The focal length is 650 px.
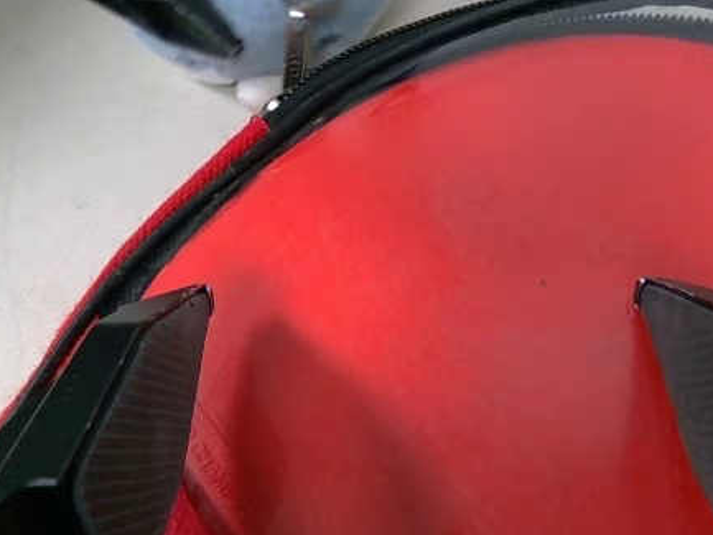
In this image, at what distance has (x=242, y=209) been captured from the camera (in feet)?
0.414

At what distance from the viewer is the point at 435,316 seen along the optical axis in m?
0.112

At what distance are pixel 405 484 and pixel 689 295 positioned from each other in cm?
5.0

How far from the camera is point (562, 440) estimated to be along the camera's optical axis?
10.0 cm

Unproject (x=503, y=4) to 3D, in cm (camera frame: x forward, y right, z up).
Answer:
(15.1, 3.4, 6.2)

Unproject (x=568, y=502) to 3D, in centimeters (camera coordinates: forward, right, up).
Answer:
(9.6, 3.1, -3.5)

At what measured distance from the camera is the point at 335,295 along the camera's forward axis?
115 mm

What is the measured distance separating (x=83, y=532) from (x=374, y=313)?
2.41 inches

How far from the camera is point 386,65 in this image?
0.142m

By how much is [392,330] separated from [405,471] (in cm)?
2.3

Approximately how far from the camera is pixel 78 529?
6.2 centimetres

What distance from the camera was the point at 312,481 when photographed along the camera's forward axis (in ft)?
0.337

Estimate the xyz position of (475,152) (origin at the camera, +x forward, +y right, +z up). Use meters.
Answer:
(0.125, 0.023, 0.022)

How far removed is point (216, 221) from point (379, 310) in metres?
0.038

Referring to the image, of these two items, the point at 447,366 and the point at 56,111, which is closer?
the point at 447,366

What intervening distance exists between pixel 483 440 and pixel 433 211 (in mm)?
42

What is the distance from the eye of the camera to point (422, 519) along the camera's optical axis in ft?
0.322

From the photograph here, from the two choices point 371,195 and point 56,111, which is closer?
point 371,195

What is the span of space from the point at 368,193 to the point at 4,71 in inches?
5.55

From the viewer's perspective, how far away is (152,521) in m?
0.077
